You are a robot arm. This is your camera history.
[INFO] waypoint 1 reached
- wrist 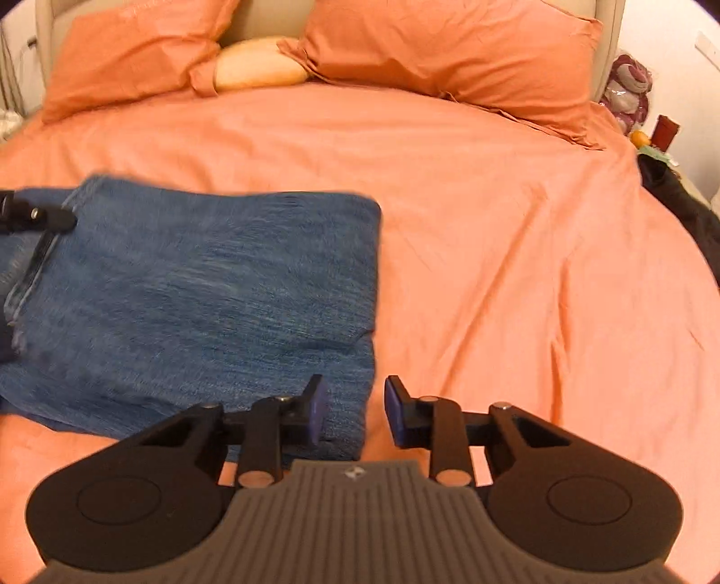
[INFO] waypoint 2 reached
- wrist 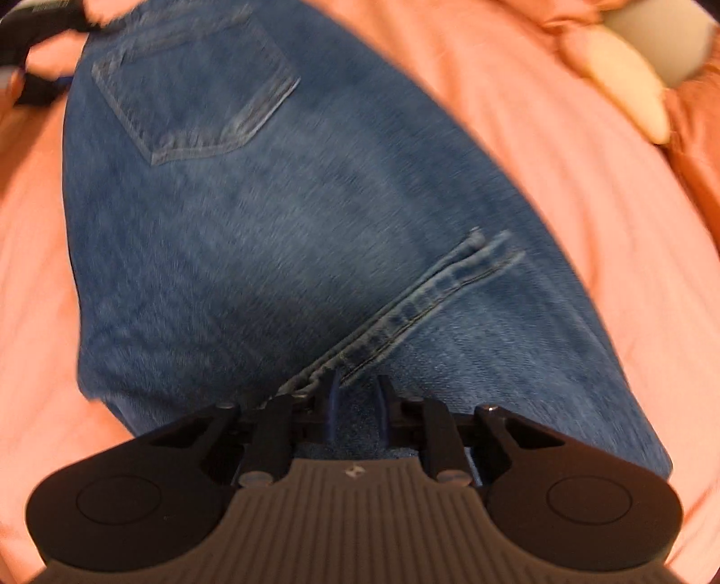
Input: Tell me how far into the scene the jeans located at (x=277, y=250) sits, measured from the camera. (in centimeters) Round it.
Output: 16 cm
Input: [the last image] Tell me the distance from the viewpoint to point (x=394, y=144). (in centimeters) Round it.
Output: 18 cm
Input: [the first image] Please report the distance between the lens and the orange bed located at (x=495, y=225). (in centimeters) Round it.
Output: 32 cm
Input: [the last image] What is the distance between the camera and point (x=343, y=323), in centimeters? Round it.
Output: 15 cm
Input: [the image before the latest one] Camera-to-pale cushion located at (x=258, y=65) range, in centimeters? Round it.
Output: 51 cm
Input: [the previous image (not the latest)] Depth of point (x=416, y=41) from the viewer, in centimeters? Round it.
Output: 46 cm
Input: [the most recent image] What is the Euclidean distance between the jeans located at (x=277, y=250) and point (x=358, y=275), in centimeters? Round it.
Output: 4 cm
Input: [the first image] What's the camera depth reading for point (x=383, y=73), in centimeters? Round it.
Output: 52 cm
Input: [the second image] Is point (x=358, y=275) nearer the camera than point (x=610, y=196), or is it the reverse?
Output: point (x=358, y=275)
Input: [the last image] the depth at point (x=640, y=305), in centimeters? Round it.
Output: 21 cm
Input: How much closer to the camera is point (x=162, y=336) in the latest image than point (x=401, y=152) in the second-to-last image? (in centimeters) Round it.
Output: 25 cm
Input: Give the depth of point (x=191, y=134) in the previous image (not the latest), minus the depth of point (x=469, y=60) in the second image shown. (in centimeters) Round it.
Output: 15 cm
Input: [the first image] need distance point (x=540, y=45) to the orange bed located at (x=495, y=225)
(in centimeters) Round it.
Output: 49 cm
